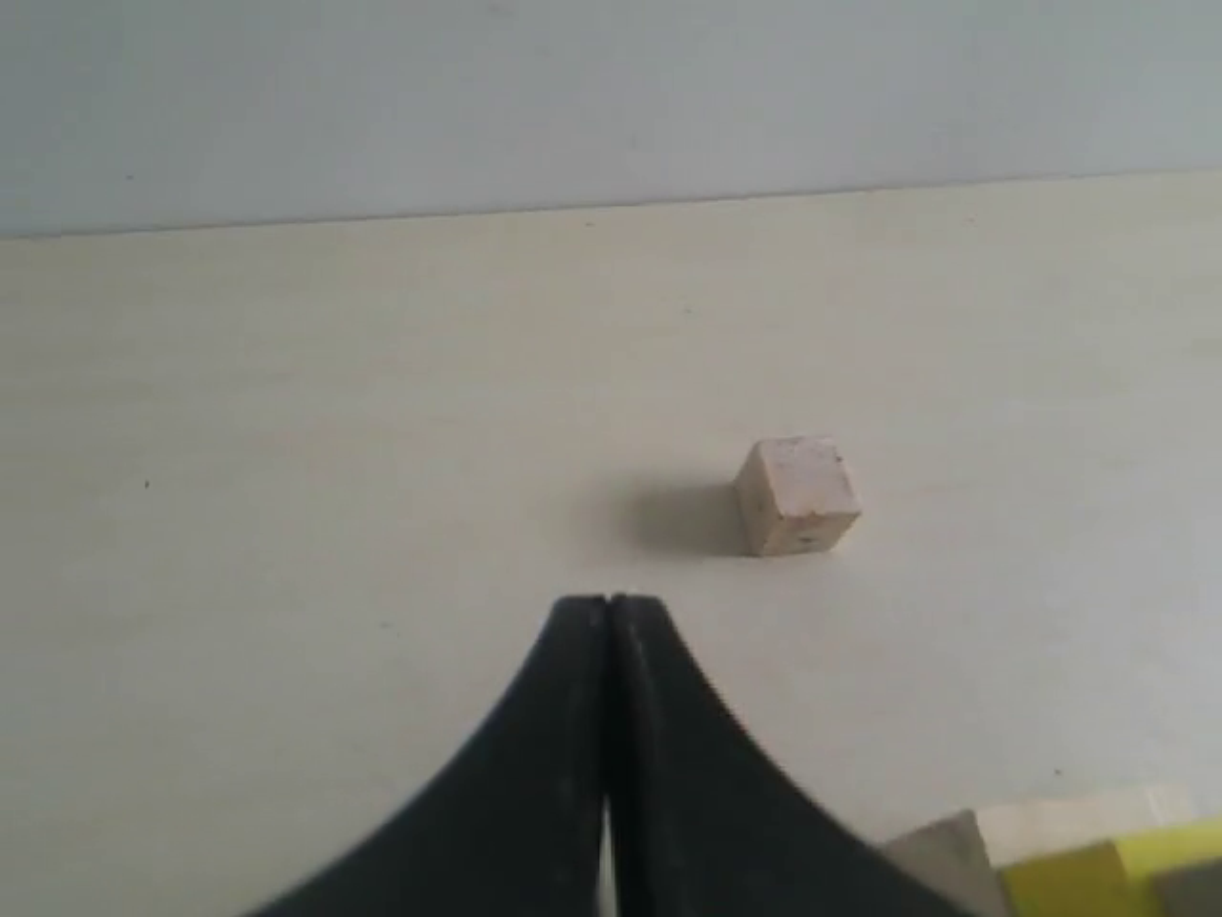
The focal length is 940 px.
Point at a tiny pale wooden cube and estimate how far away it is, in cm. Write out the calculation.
Pixel: (799, 505)
Edges: (782, 437), (810, 550)
Apparent size = √((810 − 782)² + (550 − 437)²) = 116 px
Actual size ≈ 5.3 cm
Distance = focal length × actual size / apparent size = 940 × 5.3 / 116 = 42.9 cm
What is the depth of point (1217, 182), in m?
0.63
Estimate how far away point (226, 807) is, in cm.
34.1
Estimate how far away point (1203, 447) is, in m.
0.51
